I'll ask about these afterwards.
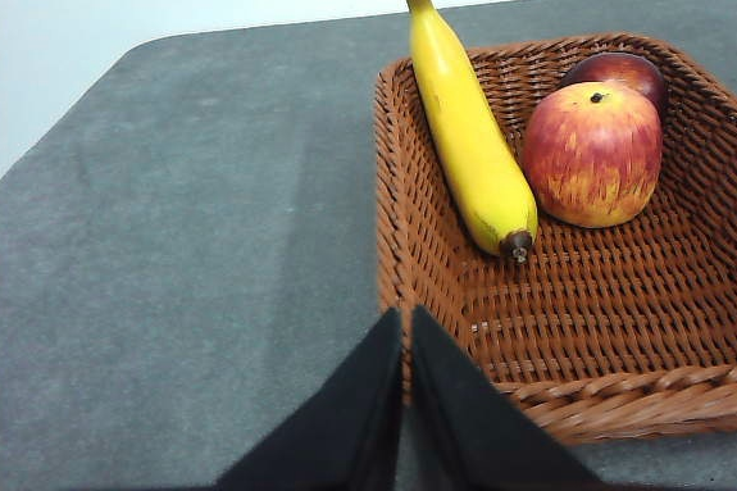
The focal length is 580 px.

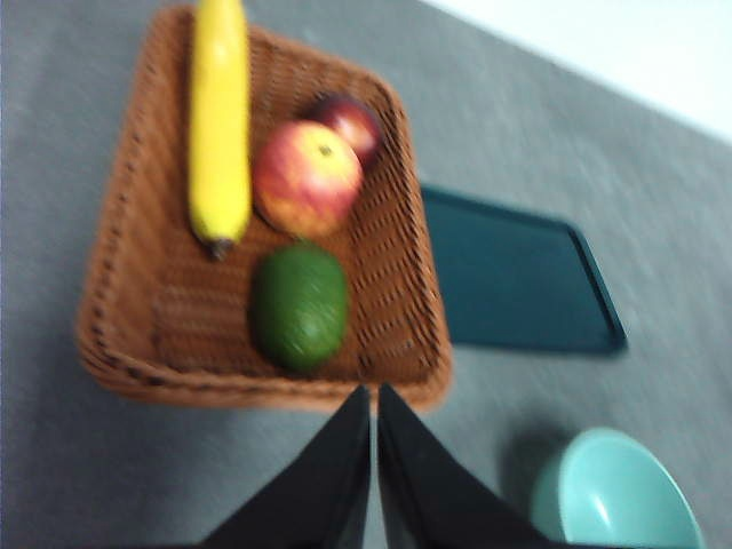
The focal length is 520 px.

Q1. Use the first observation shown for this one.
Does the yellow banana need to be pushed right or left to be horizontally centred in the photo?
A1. left

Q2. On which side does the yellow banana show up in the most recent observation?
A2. left

